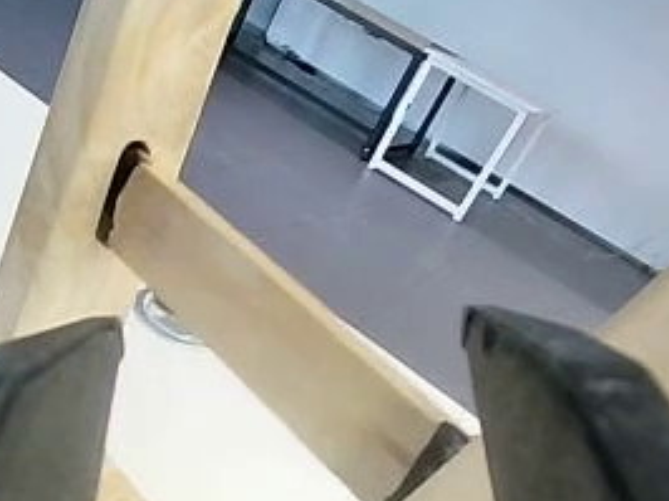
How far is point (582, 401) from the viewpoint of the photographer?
0.071m

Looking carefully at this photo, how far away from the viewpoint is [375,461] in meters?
0.148

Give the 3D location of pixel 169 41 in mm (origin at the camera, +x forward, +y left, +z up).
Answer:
(158, 34, 44)

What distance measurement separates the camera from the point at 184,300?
6.59 inches

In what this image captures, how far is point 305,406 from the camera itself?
0.155m

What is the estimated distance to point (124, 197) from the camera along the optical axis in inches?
6.81

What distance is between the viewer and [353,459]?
0.494 feet

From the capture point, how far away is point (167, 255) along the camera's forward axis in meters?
0.169

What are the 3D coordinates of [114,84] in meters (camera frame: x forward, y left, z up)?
(0.156, 0.045, 0.034)

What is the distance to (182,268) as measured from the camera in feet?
0.549

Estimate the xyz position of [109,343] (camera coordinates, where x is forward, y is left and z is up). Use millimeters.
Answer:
(97, 29, -12)

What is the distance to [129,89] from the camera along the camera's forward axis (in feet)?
0.520
